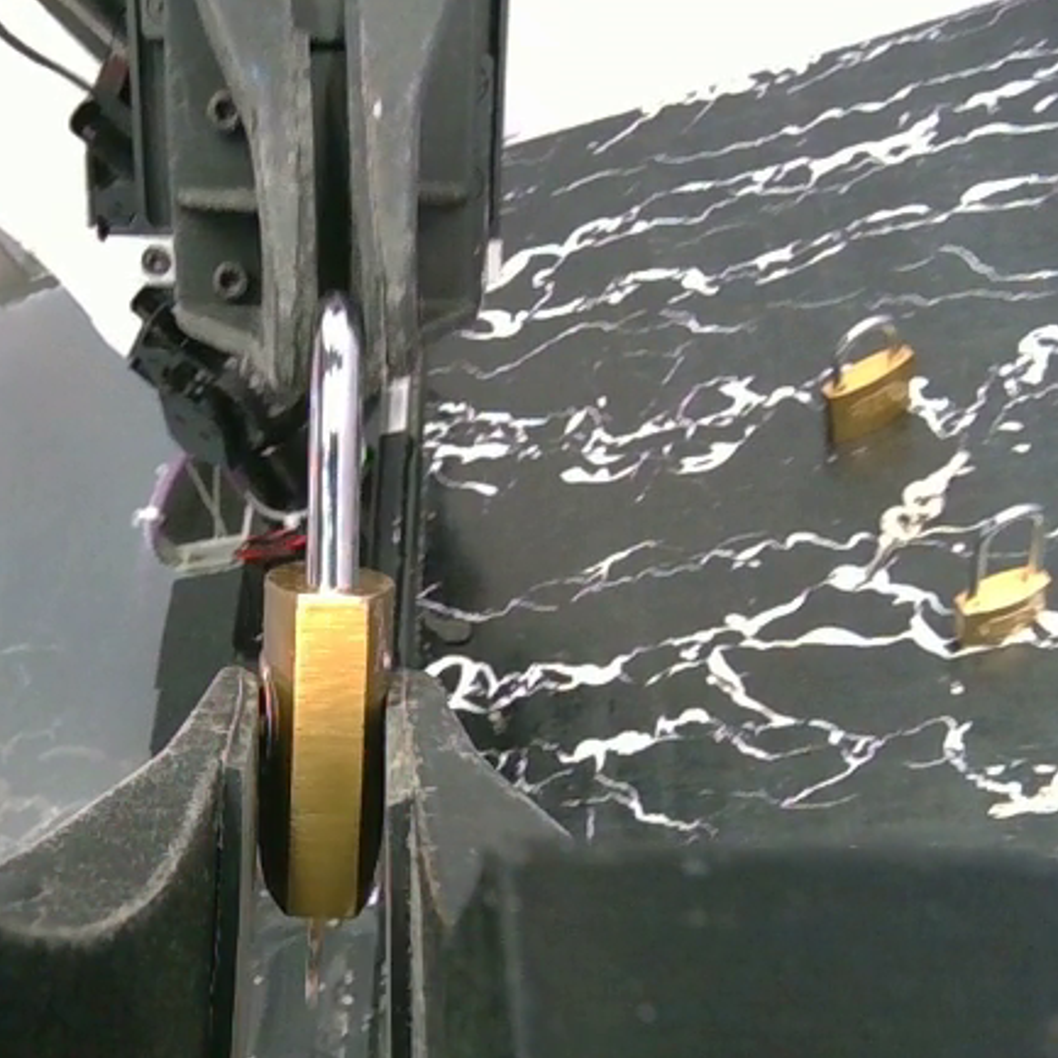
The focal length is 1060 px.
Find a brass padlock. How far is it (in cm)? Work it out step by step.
Pixel: (868, 382)
Endpoints: (821, 386), (913, 372)
Size in pixels = sqrt((913 - 821)^2 + (386 - 372)^2) = 93 px
Real size: about 3.8 cm
Distance from the camera = focal length * real size / size in pixels = 1060 * 3.8 / 93 = 43.3 cm
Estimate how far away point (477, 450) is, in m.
0.527
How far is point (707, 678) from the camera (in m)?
0.414
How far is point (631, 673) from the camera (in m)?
0.428
